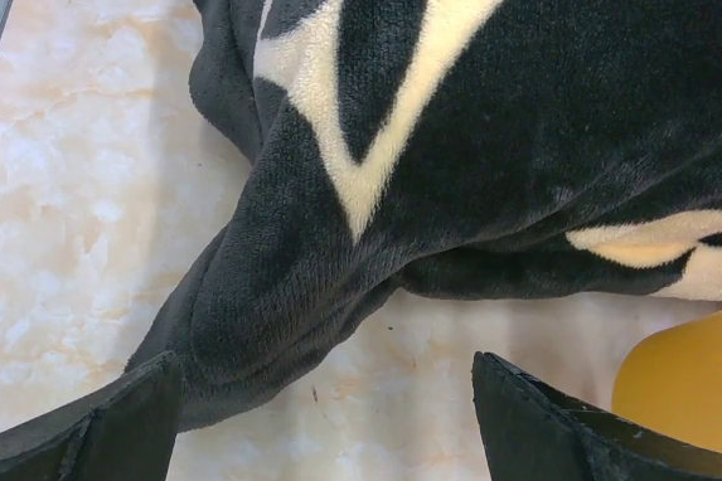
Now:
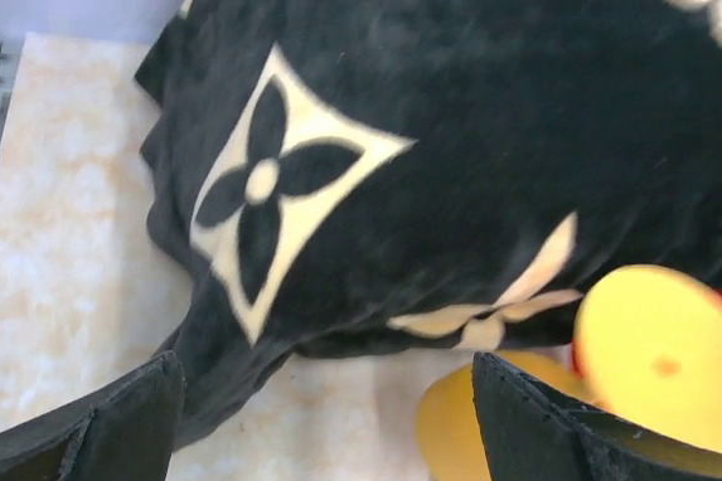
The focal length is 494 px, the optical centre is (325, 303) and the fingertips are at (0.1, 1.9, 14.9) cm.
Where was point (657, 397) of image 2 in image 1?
out of view
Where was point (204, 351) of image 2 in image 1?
[269, 250]
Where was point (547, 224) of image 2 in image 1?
out of view
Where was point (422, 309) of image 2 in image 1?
[633, 214]
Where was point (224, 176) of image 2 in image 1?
out of view
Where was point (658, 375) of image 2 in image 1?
out of view
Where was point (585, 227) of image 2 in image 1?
out of view
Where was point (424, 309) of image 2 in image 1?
[635, 214]
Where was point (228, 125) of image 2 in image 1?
out of view
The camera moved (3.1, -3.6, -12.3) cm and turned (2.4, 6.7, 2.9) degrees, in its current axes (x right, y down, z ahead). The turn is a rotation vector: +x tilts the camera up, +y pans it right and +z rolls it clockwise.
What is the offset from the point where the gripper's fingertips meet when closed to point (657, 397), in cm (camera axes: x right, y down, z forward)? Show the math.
Same point in image 1: out of view, so can't triangulate
Estimated depth: about 17.3 cm
Right of the camera: about 11.8 cm
Down from the camera: about 3.4 cm
Offset = (right, down, depth) - fingertips = (11.8, 3.4, 17.3) - (0.1, 1.9, 14.9) = (11.7, 1.5, 2.4) cm
Would the fingertips close on that exact spot? no
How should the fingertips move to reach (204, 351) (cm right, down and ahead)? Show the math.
Same point in image 1: (269, 250)
Lens distortion: small
With the camera's turn undone = (269, 250) rotated by (-2.4, -6.7, -2.9) degrees = (208, 274)
Disparity in y = 274 - 351 = -77 px
Pixels from centre = 274 - 303 = -29 px
Depth = (focal length * move down - pixels from centre * move ahead) / disparity = (494 * (-3.6) - (-29) * (-12.3)) / (-77) = (-1778.4 - 356.7) / (-77) = -2135.1 / (-77) = 27.7 cm
Right of the camera = (x - centre x) * depth / focal length = (204 - 325) * 27.7 / 494 = -6.8 cm
Down from the camera = (y - centre y) * depth / focal length = (351 - 303) * 27.7 / 494 = 2.7 cm
Offset = (right, down, depth) - fingertips = (-6.8, 2.7, 27.7) - (0.1, 1.9, 14.9) = (-6.9, 0.8, 12.8) cm
Would the fingertips close on that exact spot? no
